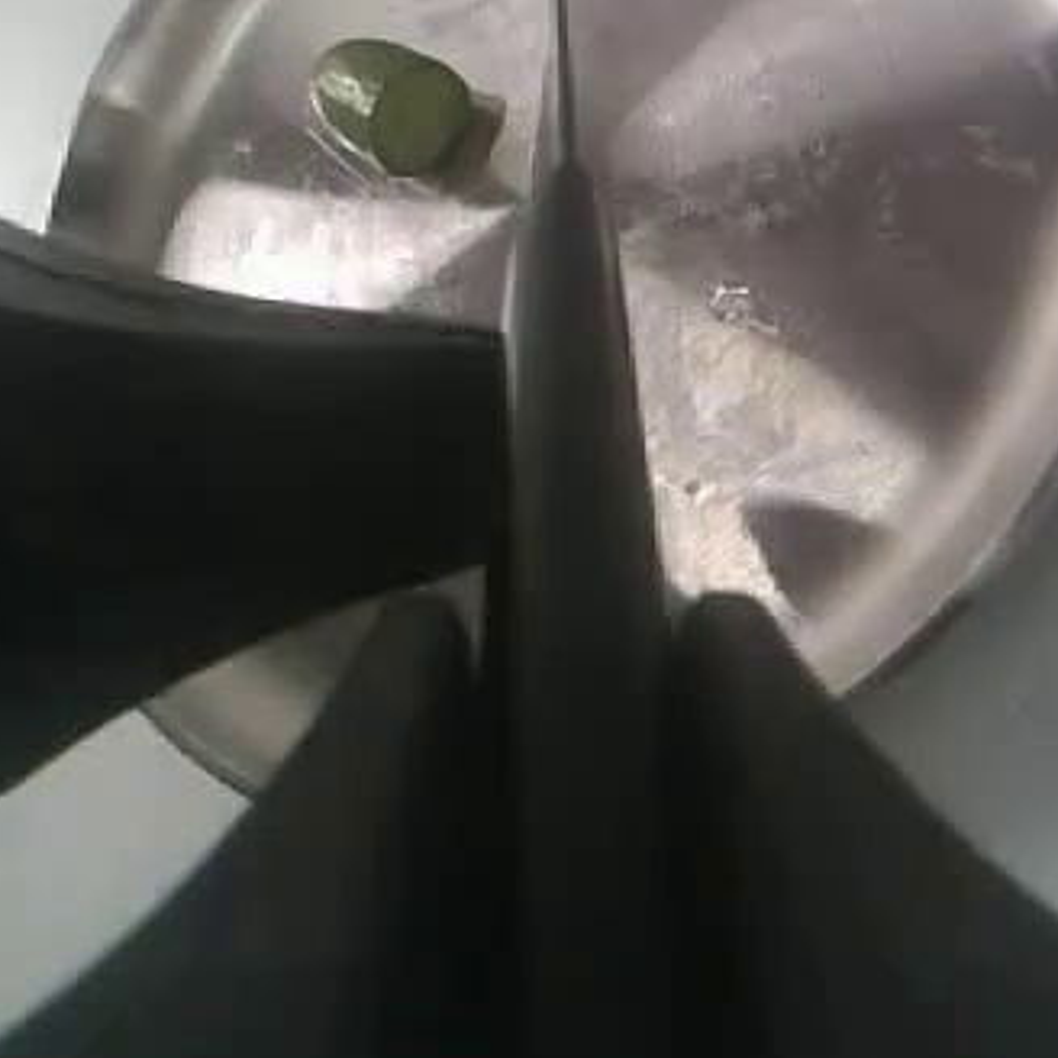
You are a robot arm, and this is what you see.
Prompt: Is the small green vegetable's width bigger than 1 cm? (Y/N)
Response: Y.

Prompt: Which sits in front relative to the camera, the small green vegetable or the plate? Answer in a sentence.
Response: In the comparison between the small green vegetable and the plate, the closer to the camera is the plate.

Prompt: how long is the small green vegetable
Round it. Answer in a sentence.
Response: The physical length of the small green vegetable comes to roughly 4 cm.

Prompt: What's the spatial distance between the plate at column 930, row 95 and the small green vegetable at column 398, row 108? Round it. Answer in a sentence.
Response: The plate and the small green vegetable sit about 11 cm from each other.

